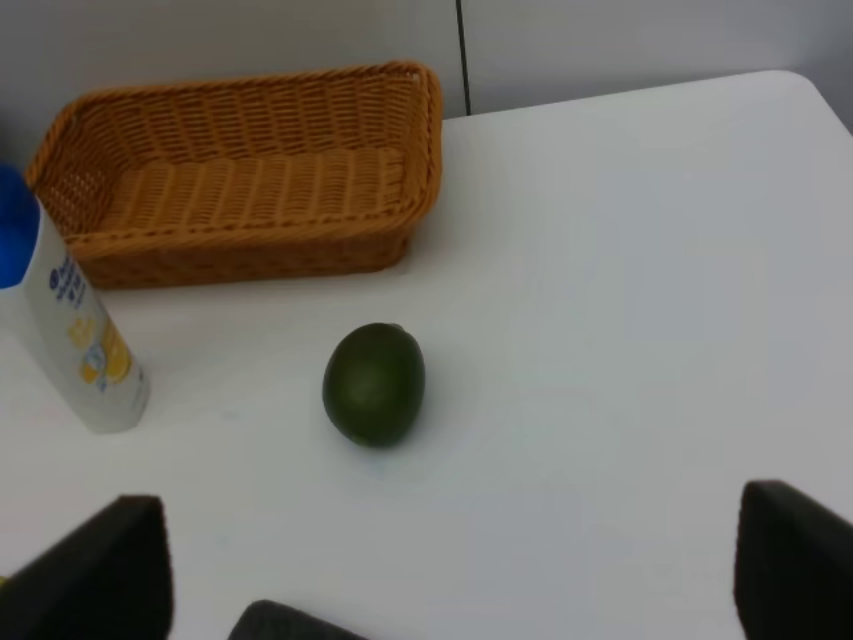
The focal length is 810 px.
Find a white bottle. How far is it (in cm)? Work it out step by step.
Pixel: (51, 307)
Endpoints: (11, 330), (88, 282)
Apparent size = sqrt((88 - 11)^2 + (330 - 282)^2) = 91 px
True size: about 4.9 cm
Depth = focal length * true size / apparent size = 810 * 4.9 / 91 = 43.6 cm
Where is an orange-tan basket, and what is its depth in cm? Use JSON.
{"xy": [297, 174], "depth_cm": 63.3}
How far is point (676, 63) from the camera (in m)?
0.658
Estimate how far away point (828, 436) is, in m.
0.434
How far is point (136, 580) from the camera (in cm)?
10.2
